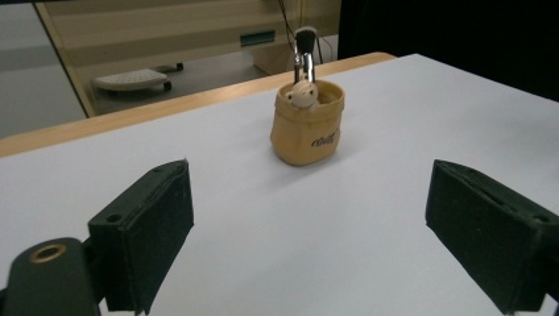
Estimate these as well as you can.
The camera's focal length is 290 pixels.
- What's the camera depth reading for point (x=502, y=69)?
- 104 cm
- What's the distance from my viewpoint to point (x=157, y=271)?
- 7 cm
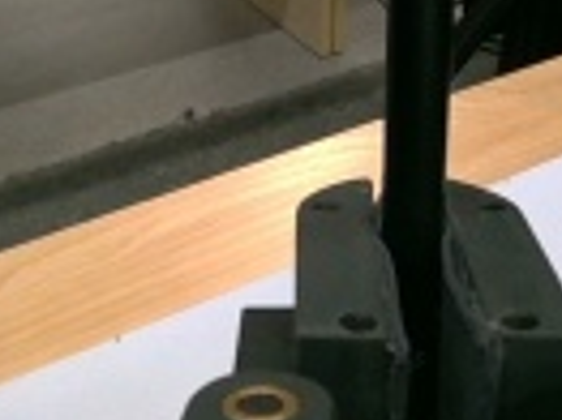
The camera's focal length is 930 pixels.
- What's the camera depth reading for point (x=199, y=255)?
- 43 cm
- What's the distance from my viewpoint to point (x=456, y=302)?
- 9 cm
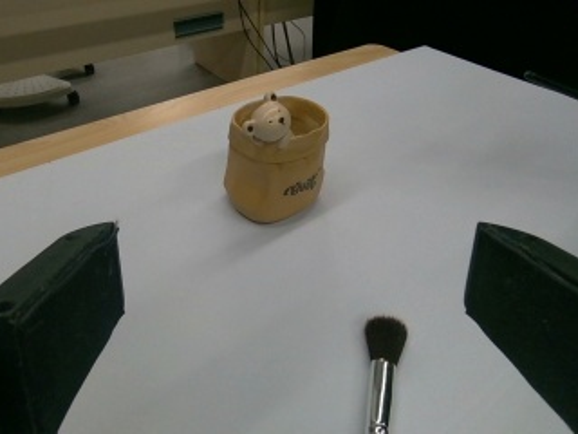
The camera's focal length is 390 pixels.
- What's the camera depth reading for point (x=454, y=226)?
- 34 cm
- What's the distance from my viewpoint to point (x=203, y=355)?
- 24 cm
